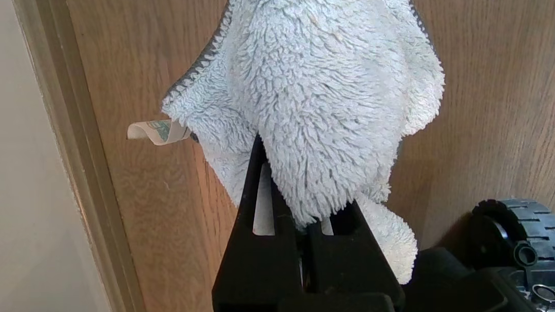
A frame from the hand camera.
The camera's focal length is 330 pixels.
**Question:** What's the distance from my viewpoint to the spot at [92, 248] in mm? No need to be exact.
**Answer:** Around 479 mm

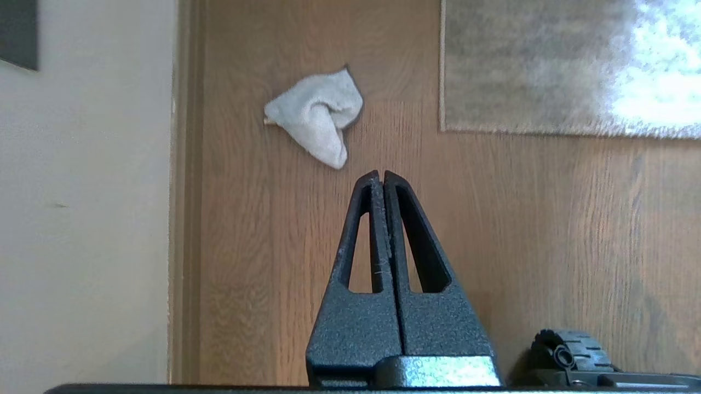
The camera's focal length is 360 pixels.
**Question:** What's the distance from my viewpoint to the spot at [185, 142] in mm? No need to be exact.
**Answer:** Around 550 mm

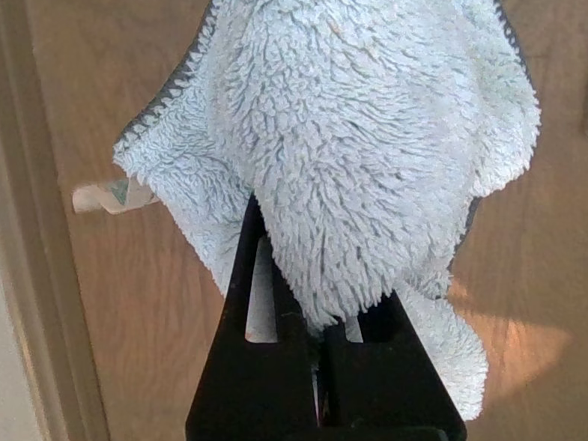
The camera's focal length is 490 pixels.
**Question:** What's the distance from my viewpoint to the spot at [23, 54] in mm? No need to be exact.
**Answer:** Around 347 mm

